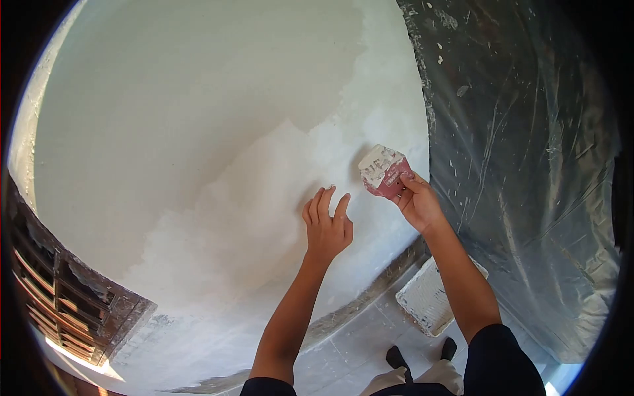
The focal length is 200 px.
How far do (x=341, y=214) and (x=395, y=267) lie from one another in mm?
851

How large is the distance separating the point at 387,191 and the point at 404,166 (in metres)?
0.061

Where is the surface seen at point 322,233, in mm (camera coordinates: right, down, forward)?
(10, 58, 383)

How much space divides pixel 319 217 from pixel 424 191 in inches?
7.70

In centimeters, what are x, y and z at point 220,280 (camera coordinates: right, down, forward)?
(-22.3, 17.9, 40.7)

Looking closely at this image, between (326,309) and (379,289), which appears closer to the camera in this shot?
(326,309)

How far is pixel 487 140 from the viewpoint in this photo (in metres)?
0.358

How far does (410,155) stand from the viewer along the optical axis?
554 millimetres

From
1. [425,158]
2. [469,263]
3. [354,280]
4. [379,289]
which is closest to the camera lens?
[469,263]

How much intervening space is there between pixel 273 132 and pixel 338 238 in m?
0.228

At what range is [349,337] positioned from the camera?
1130 mm

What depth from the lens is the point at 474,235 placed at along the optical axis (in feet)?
2.122

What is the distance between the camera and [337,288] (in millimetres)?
749

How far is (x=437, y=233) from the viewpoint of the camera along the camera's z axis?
0.305m

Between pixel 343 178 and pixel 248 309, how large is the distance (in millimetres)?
465

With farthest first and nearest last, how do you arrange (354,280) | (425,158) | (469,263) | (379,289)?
(379,289) → (354,280) → (425,158) → (469,263)

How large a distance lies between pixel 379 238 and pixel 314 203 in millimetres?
432

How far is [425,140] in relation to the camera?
54.9 cm

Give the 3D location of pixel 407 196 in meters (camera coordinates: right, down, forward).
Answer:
(0.181, -0.013, 0.375)

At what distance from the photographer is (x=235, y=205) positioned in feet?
1.133

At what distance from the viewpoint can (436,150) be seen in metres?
0.569

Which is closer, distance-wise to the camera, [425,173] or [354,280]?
[425,173]

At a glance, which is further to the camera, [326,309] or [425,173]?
[326,309]
